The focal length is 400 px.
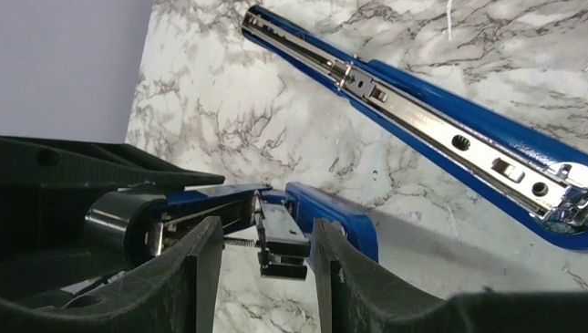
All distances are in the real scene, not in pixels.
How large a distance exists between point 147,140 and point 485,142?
0.49 metres

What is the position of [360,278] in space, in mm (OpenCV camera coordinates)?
(15, 25, 87)

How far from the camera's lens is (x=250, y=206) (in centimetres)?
21.3

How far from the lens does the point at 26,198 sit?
7.32 inches

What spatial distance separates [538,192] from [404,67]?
110mm

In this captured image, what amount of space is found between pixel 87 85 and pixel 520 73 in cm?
62.7

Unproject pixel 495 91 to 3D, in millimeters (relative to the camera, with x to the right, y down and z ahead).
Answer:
(96, -36, 191)

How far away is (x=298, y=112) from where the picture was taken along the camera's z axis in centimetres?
30.3

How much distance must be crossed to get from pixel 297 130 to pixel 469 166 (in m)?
0.15

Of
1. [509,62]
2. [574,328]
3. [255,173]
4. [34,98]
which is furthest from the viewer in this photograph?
[34,98]

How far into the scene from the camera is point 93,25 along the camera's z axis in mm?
613

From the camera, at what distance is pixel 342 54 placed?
23.6 centimetres

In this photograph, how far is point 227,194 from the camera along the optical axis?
19.9 centimetres

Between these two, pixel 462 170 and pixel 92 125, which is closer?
pixel 462 170

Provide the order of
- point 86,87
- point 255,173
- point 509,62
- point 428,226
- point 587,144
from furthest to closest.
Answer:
1. point 86,87
2. point 255,173
3. point 428,226
4. point 509,62
5. point 587,144

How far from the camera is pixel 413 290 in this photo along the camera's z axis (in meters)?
0.08

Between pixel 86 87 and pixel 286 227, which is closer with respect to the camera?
pixel 286 227

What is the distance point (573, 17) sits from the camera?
17.0cm

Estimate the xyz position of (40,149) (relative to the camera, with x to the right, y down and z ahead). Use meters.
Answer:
(-0.113, -0.008, 0.171)

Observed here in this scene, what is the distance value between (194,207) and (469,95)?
145 mm

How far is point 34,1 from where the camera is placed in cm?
56.1

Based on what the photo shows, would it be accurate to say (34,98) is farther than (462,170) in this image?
Yes

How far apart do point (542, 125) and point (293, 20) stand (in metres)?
0.21
